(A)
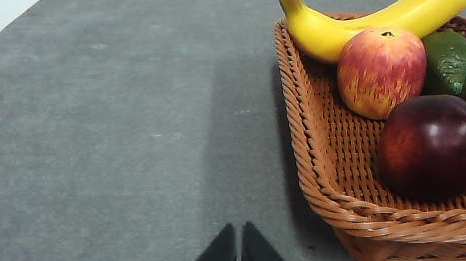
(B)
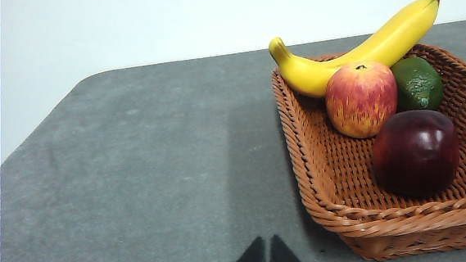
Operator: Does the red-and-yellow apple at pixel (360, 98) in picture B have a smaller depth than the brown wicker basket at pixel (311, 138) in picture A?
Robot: no
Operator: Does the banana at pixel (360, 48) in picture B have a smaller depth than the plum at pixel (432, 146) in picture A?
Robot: no
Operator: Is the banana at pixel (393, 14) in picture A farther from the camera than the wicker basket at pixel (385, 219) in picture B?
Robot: yes
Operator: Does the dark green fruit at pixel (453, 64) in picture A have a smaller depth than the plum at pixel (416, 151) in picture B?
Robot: no
